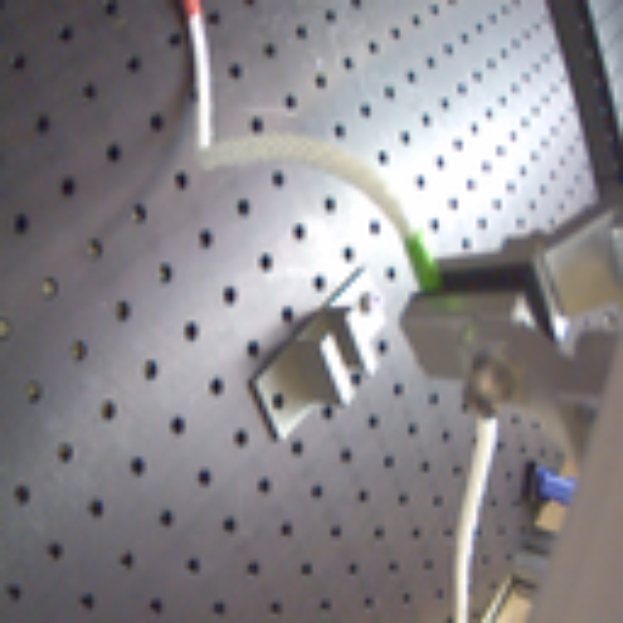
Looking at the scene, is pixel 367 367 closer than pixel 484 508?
Yes

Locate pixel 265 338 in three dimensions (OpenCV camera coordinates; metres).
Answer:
(-0.026, 0.009, 0.264)

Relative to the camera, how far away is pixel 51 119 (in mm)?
199

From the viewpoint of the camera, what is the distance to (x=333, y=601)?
29.2 centimetres

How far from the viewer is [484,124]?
0.37m

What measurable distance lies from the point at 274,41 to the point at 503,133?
210mm

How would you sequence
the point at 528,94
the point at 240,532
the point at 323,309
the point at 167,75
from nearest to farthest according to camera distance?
the point at 167,75
the point at 240,532
the point at 323,309
the point at 528,94

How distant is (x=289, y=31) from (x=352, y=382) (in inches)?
6.16

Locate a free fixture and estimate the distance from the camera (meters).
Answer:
(318, 372), 0.262 meters

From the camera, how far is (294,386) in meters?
0.27

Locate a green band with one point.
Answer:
(421, 265)

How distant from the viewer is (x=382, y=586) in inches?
12.37

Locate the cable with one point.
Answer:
[304,148]

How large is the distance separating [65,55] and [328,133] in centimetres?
14.7

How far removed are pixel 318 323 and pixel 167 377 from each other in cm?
8.5

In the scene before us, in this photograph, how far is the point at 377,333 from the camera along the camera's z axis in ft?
1.01

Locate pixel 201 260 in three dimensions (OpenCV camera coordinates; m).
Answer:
(-0.055, -0.020, 0.243)

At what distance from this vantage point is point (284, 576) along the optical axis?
0.27m

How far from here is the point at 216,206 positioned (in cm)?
24.7

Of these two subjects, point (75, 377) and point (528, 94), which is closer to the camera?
point (75, 377)
